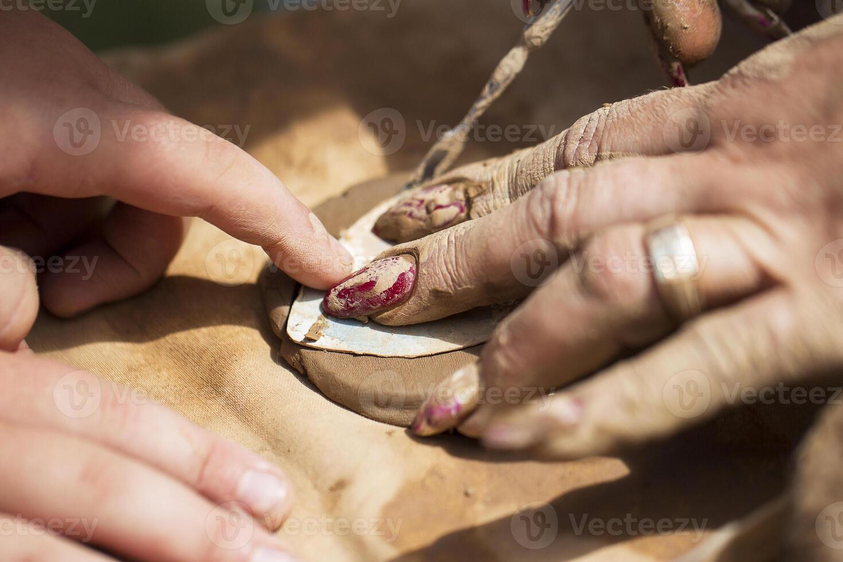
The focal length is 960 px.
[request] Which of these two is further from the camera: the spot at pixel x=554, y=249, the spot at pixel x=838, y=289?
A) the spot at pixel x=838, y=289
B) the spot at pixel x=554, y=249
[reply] B)
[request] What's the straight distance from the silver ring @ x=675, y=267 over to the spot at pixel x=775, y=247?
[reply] 1.9 centimetres.
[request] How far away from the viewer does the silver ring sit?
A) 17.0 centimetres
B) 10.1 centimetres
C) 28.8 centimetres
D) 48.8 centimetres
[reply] A)
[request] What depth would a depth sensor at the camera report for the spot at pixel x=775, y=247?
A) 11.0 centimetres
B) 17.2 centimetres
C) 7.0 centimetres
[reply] B)
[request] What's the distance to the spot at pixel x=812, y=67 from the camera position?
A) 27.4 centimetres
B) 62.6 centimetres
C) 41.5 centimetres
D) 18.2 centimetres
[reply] D)
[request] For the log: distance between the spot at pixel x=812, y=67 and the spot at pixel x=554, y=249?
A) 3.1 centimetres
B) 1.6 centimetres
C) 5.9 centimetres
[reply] C)
